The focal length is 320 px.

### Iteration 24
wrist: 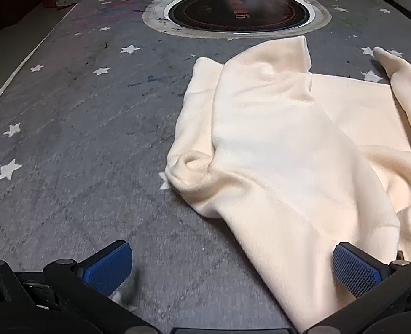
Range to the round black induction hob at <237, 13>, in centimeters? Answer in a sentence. The image puts the round black induction hob at <237, 13> at a depth of 47.5 cm.

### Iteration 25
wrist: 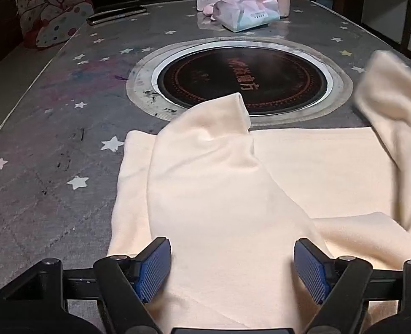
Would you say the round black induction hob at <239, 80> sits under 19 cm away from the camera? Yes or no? no
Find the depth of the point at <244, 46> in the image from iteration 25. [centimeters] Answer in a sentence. From the lens, the point at <244, 46> in the image from iteration 25 is about 52.7 cm away.

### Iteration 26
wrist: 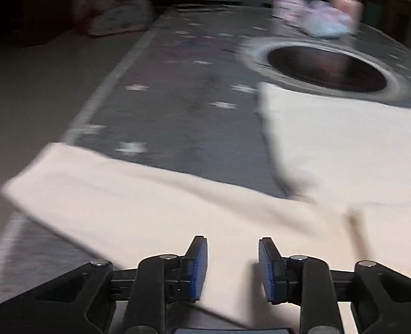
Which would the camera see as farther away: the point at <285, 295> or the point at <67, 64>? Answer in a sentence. Out of the point at <285, 295> and the point at <67, 64>, the one further from the camera is the point at <67, 64>.
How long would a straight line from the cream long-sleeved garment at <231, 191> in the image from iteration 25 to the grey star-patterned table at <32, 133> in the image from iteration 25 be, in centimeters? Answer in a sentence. Taking depth into account, the cream long-sleeved garment at <231, 191> in the image from iteration 25 and the grey star-patterned table at <32, 133> in the image from iteration 25 are 26.7 cm apart.

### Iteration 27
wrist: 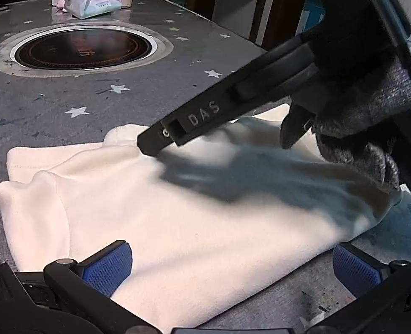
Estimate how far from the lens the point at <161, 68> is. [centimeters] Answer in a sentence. The distance from the camera to the point at <161, 68> is 42.4 cm.
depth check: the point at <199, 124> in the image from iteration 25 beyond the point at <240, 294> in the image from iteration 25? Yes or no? yes
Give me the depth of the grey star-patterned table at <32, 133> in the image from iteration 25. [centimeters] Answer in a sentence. Seen from the camera, the grey star-patterned table at <32, 133> in the image from iteration 25 lies at a depth of 34.6 cm.
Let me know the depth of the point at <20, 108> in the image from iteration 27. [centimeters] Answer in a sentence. The point at <20, 108> in the image from iteration 27 lies at roughly 29.0 cm from the camera.
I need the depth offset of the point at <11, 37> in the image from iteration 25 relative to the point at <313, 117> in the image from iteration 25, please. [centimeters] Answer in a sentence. From the viewpoint, the point at <11, 37> in the image from iteration 25 is farther than the point at <313, 117> in the image from iteration 25 by approximately 276.1 cm.
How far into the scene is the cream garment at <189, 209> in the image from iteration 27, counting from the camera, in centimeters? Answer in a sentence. The estimated depth of the cream garment at <189, 209> in the image from iteration 27 from the camera is 19.6 cm.
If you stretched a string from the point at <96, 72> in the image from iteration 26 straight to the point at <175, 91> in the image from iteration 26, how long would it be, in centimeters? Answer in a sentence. A string stretched from the point at <96, 72> in the image from iteration 26 to the point at <175, 91> in the image from iteration 26 would measure 213.3 cm.
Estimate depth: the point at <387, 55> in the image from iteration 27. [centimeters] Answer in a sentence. Measured from the camera, the point at <387, 55> in the image from iteration 27 is 13.6 cm away.
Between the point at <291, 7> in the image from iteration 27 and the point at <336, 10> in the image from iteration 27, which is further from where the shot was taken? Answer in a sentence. Ranking the point at <336, 10> in the image from iteration 27 and the point at <291, 7> in the image from iteration 27 by depth, the farther comes out as the point at <291, 7> in the image from iteration 27.
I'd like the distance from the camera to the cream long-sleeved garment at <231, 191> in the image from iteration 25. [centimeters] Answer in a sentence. The distance from the camera to the cream long-sleeved garment at <231, 191> in the image from iteration 25 is 23.5 cm.
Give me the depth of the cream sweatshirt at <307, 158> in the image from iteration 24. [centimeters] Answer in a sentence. The estimated depth of the cream sweatshirt at <307, 158> in the image from iteration 24 from the camera is 20.9 cm.
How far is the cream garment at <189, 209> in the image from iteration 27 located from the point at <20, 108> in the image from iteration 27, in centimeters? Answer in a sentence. The distance from the cream garment at <189, 209> in the image from iteration 27 to the point at <20, 108> in the image from iteration 27 is 22.9 cm.
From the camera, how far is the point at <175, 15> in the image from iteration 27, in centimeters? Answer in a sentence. The image puts the point at <175, 15> in the image from iteration 27 at a depth of 74.5 cm.
